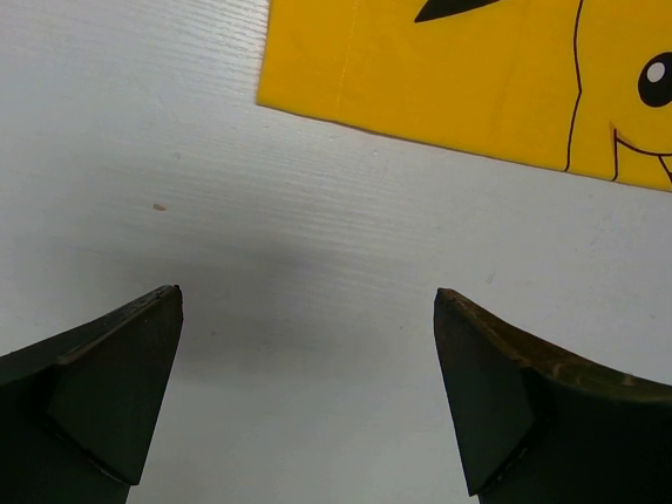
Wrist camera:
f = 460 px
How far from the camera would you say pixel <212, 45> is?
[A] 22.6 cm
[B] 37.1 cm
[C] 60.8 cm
A
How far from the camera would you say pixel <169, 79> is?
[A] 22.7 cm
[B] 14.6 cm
A
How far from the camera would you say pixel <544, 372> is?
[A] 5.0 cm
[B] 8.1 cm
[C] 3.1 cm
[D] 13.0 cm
B
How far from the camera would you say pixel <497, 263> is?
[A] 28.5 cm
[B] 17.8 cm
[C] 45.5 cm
A
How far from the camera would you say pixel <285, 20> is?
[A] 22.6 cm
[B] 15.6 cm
A
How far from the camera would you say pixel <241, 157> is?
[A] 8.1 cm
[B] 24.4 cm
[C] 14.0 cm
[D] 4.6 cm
B
